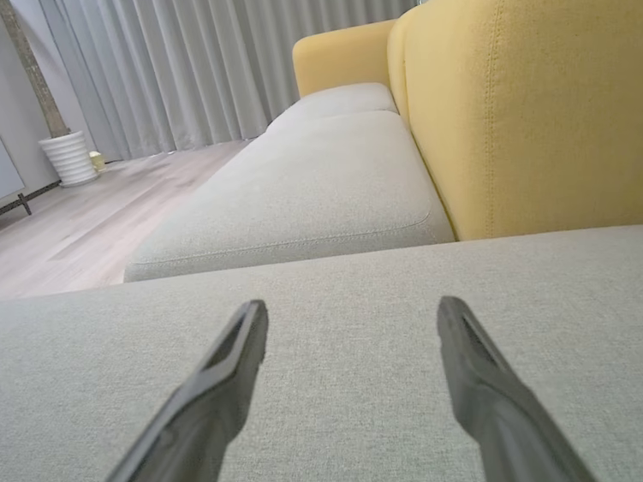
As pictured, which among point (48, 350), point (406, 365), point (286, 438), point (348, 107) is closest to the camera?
point (286, 438)

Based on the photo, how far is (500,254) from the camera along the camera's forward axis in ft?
1.366

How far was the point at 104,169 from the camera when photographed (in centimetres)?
382.5

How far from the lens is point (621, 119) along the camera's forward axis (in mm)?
482

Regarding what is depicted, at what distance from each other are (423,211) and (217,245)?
334 millimetres

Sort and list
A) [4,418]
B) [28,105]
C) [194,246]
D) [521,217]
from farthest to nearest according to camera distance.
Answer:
[28,105] > [194,246] > [521,217] > [4,418]

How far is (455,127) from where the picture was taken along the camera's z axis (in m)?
0.630

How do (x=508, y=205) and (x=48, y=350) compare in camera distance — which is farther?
(x=508, y=205)

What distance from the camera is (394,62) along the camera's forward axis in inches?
77.63

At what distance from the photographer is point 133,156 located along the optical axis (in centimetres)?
410.8

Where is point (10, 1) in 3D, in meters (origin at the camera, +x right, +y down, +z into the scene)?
(-2.173, -1.676, 3.123)

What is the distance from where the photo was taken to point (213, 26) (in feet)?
11.809

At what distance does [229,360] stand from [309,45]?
2.969 m

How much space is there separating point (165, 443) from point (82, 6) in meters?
4.474

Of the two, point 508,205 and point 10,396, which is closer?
point 10,396

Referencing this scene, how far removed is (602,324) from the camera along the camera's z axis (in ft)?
0.941

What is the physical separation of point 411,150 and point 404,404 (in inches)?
33.71

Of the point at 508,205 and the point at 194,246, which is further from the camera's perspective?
the point at 194,246

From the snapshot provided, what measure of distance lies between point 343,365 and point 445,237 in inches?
16.55

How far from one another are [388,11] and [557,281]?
360.2cm

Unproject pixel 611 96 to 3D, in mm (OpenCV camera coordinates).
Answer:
(333, -167, 475)

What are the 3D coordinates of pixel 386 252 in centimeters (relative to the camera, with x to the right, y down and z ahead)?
(7.6, 1.3, 48.8)

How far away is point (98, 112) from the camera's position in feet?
13.036
